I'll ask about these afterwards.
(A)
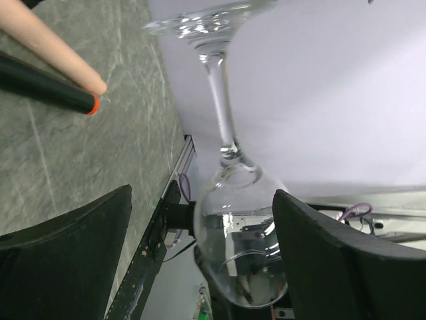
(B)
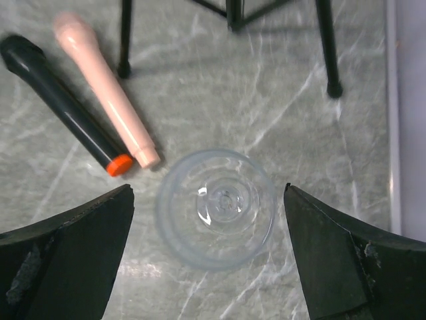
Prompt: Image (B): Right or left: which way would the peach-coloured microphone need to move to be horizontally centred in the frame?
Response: Right.

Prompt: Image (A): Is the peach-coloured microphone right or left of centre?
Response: Left.

